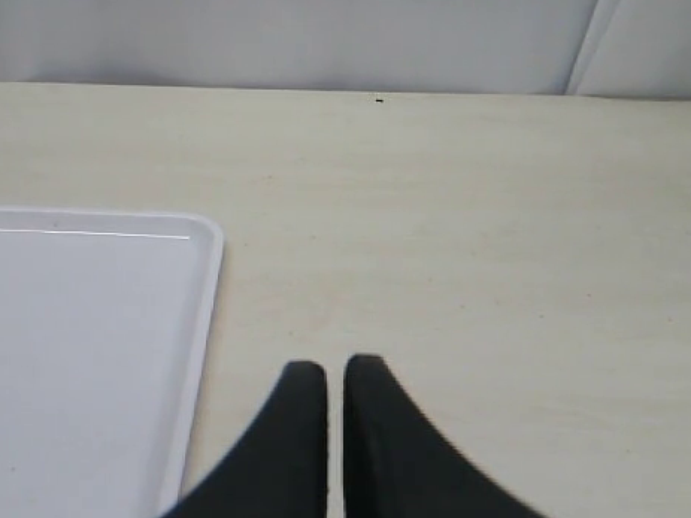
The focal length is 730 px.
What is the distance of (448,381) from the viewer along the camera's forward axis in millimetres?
378

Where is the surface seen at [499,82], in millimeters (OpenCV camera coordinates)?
(141, -162, 684)

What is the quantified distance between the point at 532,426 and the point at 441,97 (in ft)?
1.279

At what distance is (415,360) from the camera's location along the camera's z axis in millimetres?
390

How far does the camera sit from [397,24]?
2.131ft

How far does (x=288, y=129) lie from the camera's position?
1.978 ft

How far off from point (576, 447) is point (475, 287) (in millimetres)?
121

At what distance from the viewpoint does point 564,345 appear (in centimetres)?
40.8

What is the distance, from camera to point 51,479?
0.308m

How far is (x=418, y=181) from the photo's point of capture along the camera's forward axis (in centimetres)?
54.7

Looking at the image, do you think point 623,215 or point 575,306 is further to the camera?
point 623,215

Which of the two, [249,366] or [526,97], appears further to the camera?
[526,97]

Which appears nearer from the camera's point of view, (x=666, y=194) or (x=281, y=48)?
(x=666, y=194)

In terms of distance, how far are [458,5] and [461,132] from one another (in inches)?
4.60

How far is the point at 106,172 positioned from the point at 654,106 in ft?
1.579

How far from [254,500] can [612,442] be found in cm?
31.7

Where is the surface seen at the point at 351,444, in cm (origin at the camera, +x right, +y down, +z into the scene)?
(0.1, 2.5, 10.1)

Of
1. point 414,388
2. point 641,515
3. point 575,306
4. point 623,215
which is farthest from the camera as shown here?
point 623,215

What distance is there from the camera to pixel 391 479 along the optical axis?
79 millimetres

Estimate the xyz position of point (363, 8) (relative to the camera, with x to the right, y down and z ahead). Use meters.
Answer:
(0.015, -0.219, 0.640)

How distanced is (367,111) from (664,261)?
0.276 meters

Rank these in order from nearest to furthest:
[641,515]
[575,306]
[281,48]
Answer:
1. [641,515]
2. [575,306]
3. [281,48]

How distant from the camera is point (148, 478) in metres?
0.313
